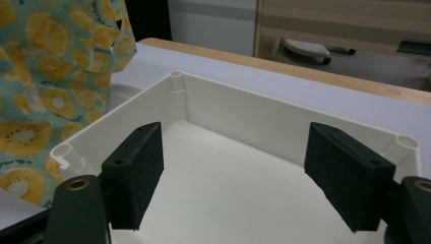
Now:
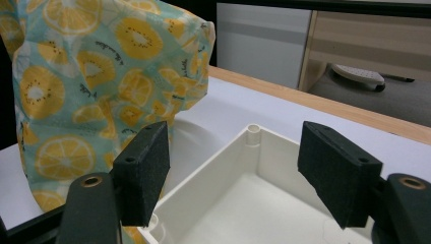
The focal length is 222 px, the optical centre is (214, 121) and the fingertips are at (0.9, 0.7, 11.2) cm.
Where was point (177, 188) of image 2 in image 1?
[93, 124]
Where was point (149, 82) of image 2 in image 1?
[63, 29]
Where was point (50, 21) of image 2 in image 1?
out of view
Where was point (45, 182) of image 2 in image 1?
out of view
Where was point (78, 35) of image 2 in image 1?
out of view
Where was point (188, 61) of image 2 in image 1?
[97, 3]
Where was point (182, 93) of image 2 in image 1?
[105, 44]
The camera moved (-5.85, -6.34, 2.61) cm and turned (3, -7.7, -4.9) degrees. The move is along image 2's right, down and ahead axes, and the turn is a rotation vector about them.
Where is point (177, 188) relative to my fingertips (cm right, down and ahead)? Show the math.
Match in image 1: (93, 124)
Lens distortion: small
With the camera's turn undone = (93, 124) rotated by (-3, 7.7, 4.9) degrees = (129, 127)
Shift in y = 127 - 188 = -61 px
Pixels from centre = 127 - 121 = 6 px
Depth = (focal length * move down - pixels from centre * move ahead) / shift = (222 * (-6.34) - 6 * 2.61) / (-61) = (-1407.48 - 15.66) / (-61) = -1423.14 / (-61) = 23.3 cm
Right of the camera = (x - centre x) * depth / focal length = (177 - 214) * 23.3 / 222 = -3.9 cm
Down from the camera = (y - centre y) * depth / focal length = (188 - 121) * 23.3 / 222 = 7.0 cm
Offset = (right, down, depth) - fingertips = (-3.9, 7.0, 23.3) - (0.9, 0.7, 11.2) = (-4.8, 6.3, 12.1) cm
Between the fingers? no
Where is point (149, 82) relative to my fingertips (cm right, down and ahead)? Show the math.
Match in image 1: (63, 29)
Lens distortion: small
With the camera's turn undone = (63, 29) rotated by (-3, 7.7, 4.9) degrees = (113, 38)
Shift in y = 38 - 82 = -44 px
Pixels from centre = 38 - 121 = -83 px
Depth = (focal length * move down - pixels from centre * move ahead) / shift = (222 * (-6.34) - (-83) * 2.61) / (-44) = (-1407.48 - (-216.63)) / (-44) = -1190.85 / (-44) = 27.1 cm
Right of the camera = (x - centre x) * depth / focal length = (149 - 214) * 27.1 / 222 = -7.9 cm
Down from the camera = (y - centre y) * depth / focal length = (82 - 121) * 27.1 / 222 = -4.8 cm
Offset = (right, down, depth) - fingertips = (-7.9, -4.8, 27.1) - (0.9, 0.7, 11.2) = (-8.8, -5.5, 15.9) cm
Between the fingers? no
